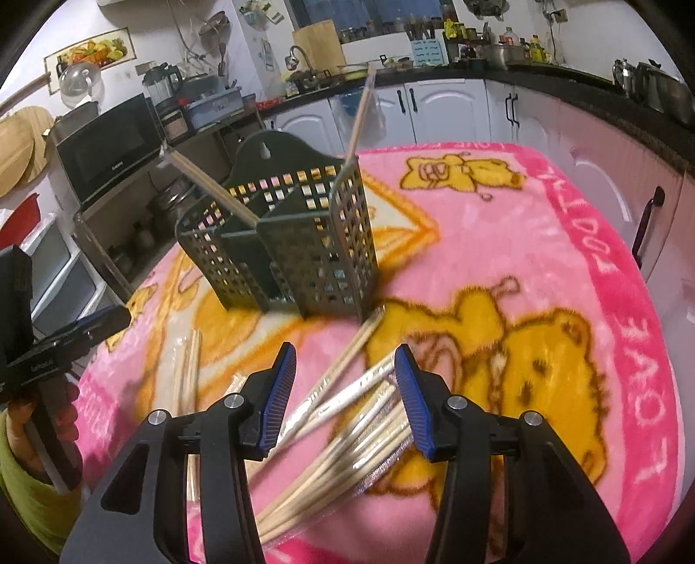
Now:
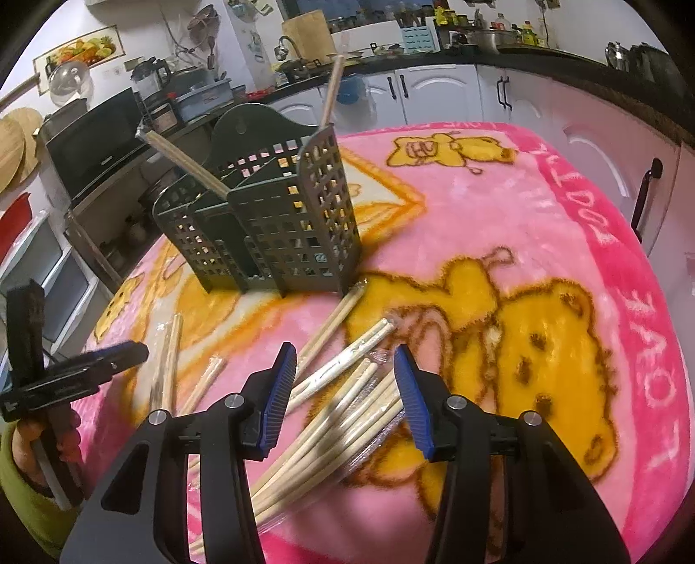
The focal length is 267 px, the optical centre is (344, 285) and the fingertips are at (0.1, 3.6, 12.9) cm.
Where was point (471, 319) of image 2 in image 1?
[480, 346]
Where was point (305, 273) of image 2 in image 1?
[327, 298]
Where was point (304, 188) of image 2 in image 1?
[334, 224]
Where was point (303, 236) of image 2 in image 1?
[328, 265]
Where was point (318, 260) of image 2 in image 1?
[340, 287]
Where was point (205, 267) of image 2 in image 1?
[226, 286]
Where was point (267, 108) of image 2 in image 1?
[291, 135]
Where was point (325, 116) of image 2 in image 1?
[351, 148]
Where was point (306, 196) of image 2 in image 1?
[335, 231]
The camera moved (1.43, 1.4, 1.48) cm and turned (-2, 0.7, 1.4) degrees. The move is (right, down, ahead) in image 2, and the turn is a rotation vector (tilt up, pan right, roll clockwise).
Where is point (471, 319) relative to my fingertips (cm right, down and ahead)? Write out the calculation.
Match in image 1: (480, 346)
Lens distortion: too large to triangulate
Depth by eye ≈ 16.8 cm
Right of the camera ≈ 8.7 cm
Down from the camera ≈ 2.4 cm
Offset = (right, down, depth) − fingertips = (8.7, 2.4, 16.8) − (0.1, 3.6, 12.9) = (8.6, -1.2, 3.9) cm
Is that point where the fingertips would close? no
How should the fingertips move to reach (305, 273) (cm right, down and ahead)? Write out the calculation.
Match in image 1: (327, 298)
Lens distortion: small
With the camera's turn undone = (327, 298) rotated by (2, -0.7, -1.4) degrees = (324, 289)
Parallax in x = 324 − 305 = 19 px
Pixels from centre = 324 − 344 = -20 px
Depth = (focal length × move right − pixels from centre × move ahead) / parallax = (267 × 1.43 − (-20) × 1.48) / 19 = (381.81 − (-29.6)) / 19 = 411.41 / 19 = 21.7 cm
Right of the camera = (x − centre x) × depth / focal length = (305 − 344) × 21.7 / 267 = -3.2 cm
Down from the camera = (y − centre y) × depth / focal length = (273 − 285) × 21.7 / 267 = -1.0 cm
Offset = (right, down, depth) − fingertips = (-3.2, -1.0, 21.7) − (0.1, 3.6, 12.9) = (-3.3, -4.6, 8.8) cm
Is that point where the fingertips would close? no
